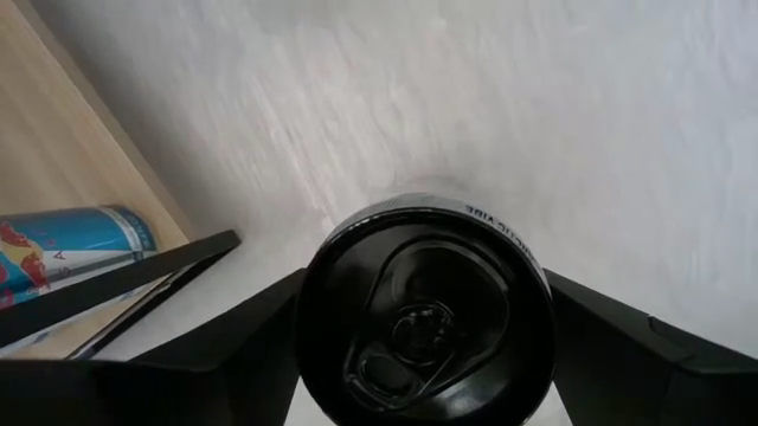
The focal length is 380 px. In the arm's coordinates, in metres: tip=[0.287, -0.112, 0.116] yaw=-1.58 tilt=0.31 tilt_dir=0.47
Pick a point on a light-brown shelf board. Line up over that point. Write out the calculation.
Light-brown shelf board: pixel (72, 161)
Going straight down, the gripper lands at: (418, 283)
Error right in the picture ≈ -0.191 m
Error up in the picture ≈ 0.042 m
Picture right, in the arm's axes = (cos(yaw), sin(yaw)) = (cos(-1.58), sin(-1.58)) = (-0.009, -1.000)
Picture up, in the arm's axes = (-sin(yaw), cos(yaw)) = (1.000, -0.009)
Move = error right × picture right + error up × picture up = -0.191 × (-0.009, -1.000) + 0.042 × (1.000, -0.009) = (0.044, 0.191) m
Target = tip + move = (0.287, -0.112) + (0.044, 0.191) = (0.331, 0.079) m
Distance to move = √(0.044² + 0.191²) = 0.196 m
Already lined up (within 0.02 m)? 0.196 ≥ 0.02, so no
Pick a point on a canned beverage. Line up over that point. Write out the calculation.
Canned beverage: pixel (64, 246)
Going straight down, the gripper lands at: (418, 283)
Error right in the picture ≈ -0.148 m
Error up in the picture ≈ 0.004 m
Picture right, in the arm's axes = (cos(yaw), sin(yaw)) = (cos(-1.58), sin(-1.58)) = (-0.009, -1.000)
Picture up, in the arm's axes = (-sin(yaw), cos(yaw)) = (1.000, -0.009)
Move = error right × picture right + error up × picture up = -0.148 × (-0.009, -1.000) + 0.004 × (1.000, -0.009) = (0.005, 0.148) m
Target = tip + move = (0.287, -0.112) + (0.005, 0.148) = (0.292, 0.036) m
Distance to move = √(0.005² + 0.148²) = 0.148 m
Already lined up (within 0.02 m)? 0.148 ≥ 0.02, so no
